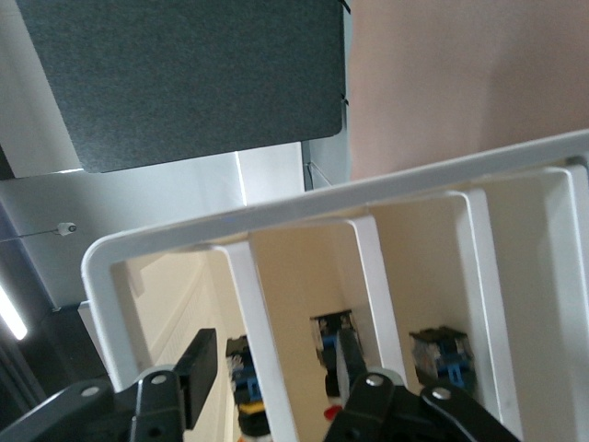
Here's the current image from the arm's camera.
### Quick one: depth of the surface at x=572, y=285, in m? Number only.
0.225

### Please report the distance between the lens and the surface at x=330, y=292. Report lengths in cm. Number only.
27.6

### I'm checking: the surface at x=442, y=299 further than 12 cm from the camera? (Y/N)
Y

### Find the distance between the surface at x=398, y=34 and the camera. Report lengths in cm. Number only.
42.6

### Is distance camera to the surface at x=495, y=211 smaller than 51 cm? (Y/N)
Y

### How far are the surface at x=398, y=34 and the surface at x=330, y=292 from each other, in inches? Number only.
13.1

